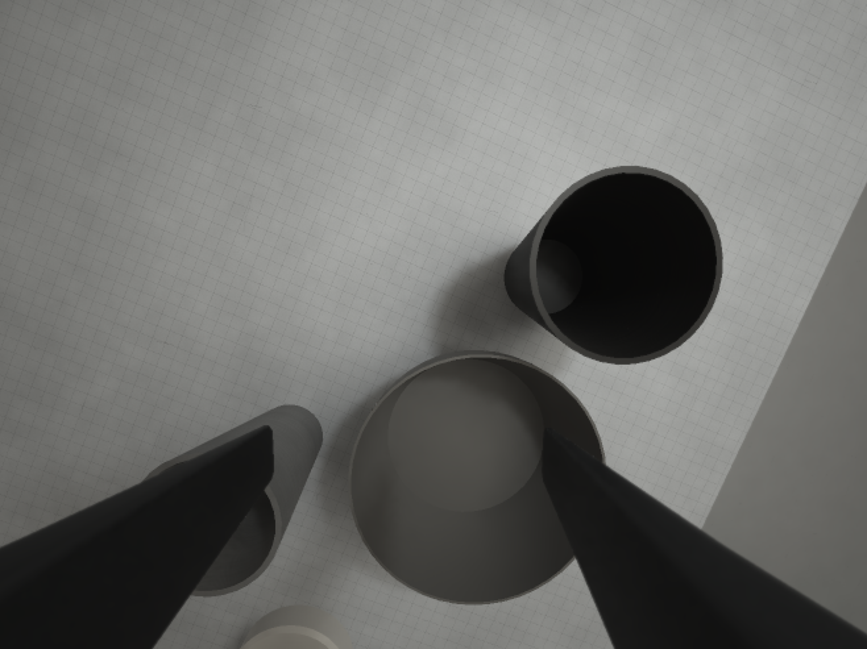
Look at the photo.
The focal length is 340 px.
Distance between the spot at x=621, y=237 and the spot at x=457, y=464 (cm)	19.8
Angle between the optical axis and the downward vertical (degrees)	6
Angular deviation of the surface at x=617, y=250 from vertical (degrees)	7
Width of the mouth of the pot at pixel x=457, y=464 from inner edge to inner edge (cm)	14.9
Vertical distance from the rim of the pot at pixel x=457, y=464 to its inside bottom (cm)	6.4
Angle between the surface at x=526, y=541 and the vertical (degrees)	11
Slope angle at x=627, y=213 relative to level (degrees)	83
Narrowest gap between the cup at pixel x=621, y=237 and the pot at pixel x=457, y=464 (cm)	2.1
